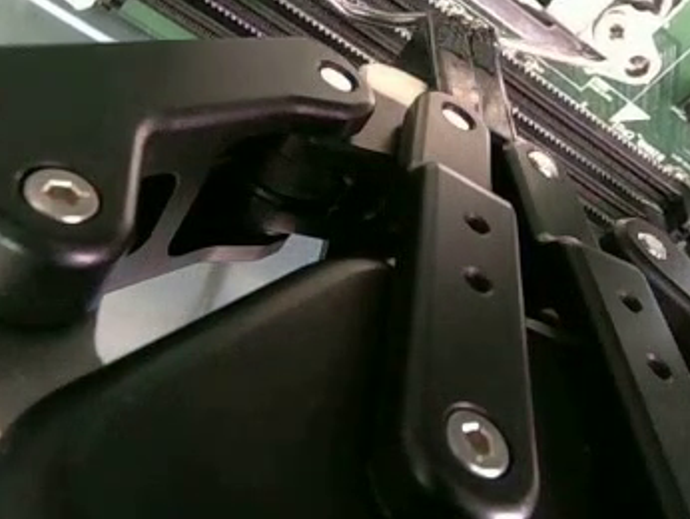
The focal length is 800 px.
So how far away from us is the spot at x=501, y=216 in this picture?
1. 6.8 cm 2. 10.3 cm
2
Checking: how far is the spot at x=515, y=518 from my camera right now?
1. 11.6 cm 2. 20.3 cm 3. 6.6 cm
3
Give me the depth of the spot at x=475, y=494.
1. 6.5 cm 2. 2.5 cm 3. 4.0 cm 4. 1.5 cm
1
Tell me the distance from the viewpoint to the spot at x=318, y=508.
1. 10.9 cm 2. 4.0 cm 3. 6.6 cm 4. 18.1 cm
3
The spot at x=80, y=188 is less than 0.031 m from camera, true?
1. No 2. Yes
1
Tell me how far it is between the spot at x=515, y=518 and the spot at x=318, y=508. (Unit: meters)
0.016 m
